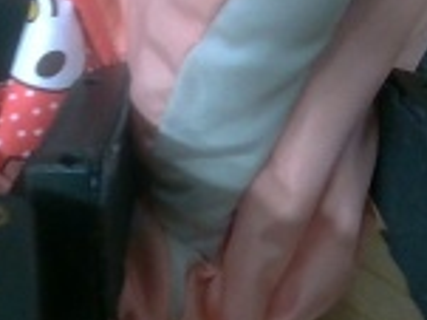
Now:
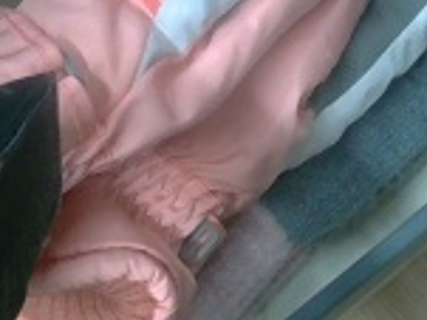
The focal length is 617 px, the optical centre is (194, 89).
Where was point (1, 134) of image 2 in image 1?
on the gripper
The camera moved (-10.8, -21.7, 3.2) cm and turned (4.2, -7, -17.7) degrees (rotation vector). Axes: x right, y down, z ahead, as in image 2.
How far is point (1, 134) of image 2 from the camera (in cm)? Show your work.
Same point in image 1: it moves with the camera, so can't triangulate
Estimated depth ~ 7.8 cm
